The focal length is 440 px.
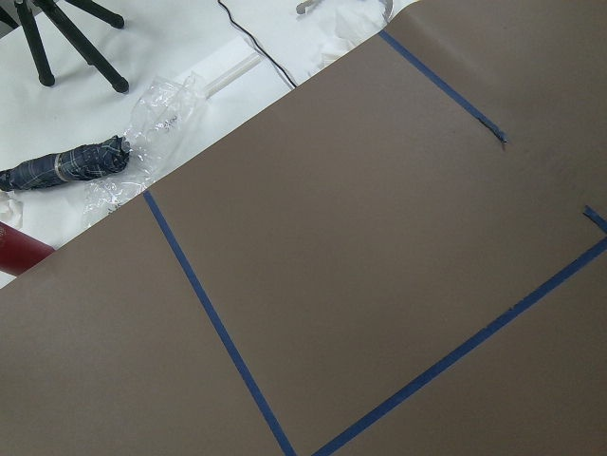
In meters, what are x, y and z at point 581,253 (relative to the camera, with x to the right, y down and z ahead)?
(0.290, 0.023, 0.459)

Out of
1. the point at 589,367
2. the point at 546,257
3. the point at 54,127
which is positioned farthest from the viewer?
the point at 54,127

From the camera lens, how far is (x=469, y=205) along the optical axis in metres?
0.505

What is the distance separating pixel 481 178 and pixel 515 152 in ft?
0.169

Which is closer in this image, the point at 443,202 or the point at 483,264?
the point at 483,264

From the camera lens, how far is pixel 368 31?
0.770m

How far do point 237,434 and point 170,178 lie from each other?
0.342 metres

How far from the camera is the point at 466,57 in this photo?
1.917ft

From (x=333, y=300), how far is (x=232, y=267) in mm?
131

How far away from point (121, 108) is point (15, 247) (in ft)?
1.066

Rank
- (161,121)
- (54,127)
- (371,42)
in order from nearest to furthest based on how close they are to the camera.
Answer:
1. (371,42)
2. (161,121)
3. (54,127)

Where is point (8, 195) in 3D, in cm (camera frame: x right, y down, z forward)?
(-52.7, -6.3, 78.2)

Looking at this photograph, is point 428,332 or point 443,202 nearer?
point 428,332

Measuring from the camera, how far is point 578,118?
1.699 feet

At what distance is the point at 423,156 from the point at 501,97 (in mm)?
125

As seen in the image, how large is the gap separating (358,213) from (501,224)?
0.520 feet

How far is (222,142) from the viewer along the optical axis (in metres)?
0.615

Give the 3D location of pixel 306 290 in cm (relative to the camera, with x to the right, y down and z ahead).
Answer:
(0.3, 6.8, 50.7)

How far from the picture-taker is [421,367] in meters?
0.450

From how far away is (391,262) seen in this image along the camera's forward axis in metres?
0.498

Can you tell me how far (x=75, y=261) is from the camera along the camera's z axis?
23.21 inches

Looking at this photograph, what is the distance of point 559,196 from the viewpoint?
0.487 meters

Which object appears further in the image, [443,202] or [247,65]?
[247,65]
